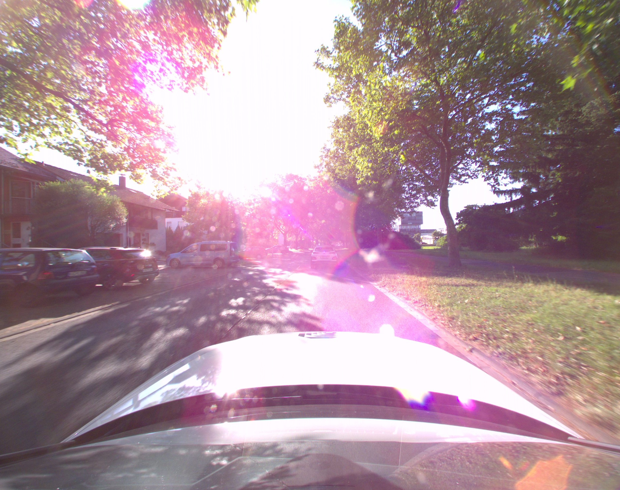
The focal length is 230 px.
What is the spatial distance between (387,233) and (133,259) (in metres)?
64.1

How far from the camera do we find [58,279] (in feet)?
19.8

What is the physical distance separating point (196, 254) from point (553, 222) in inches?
1028

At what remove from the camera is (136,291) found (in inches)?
311

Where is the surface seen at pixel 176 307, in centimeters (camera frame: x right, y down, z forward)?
(-354, 161, 597)

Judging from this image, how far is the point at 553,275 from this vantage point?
871cm

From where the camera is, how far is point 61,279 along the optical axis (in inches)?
239

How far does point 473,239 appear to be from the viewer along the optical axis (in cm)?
3338

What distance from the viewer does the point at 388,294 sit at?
7153 mm

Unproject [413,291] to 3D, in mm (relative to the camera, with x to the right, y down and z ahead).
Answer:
(2882, 1370, 6718)

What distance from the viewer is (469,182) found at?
14.4 m

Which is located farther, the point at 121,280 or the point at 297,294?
the point at 121,280

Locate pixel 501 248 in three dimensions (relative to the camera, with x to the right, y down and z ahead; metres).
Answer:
(24.24, 0.58, 30.06)

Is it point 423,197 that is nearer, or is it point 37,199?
point 37,199

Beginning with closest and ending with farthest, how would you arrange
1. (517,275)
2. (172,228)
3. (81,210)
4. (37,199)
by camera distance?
1. (517,275)
2. (81,210)
3. (37,199)
4. (172,228)

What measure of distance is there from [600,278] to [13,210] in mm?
30815

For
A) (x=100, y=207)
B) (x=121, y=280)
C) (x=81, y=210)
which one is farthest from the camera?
(x=100, y=207)

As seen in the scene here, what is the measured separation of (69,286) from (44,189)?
18.5 metres

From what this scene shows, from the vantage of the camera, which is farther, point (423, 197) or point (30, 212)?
point (423, 197)

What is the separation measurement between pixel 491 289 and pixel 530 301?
1246mm

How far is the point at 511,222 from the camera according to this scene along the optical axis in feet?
65.8

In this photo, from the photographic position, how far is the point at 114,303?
634cm

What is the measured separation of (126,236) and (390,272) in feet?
77.7
